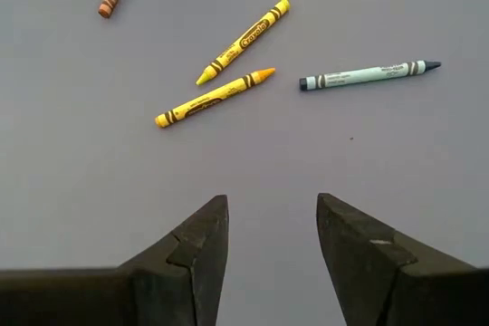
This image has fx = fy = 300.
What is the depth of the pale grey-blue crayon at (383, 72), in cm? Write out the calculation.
Physical span ~ 9.2 cm
Edges: (300, 85), (440, 64)
Span in the image = sqrt((440 - 300)**2 + (85 - 64)**2) = 142 px
Distance = focal length * physical span / span in the image = 300 * 9.2 / 142 = 19.4 cm
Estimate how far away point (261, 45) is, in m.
0.218
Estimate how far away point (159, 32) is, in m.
0.235
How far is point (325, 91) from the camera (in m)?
0.202
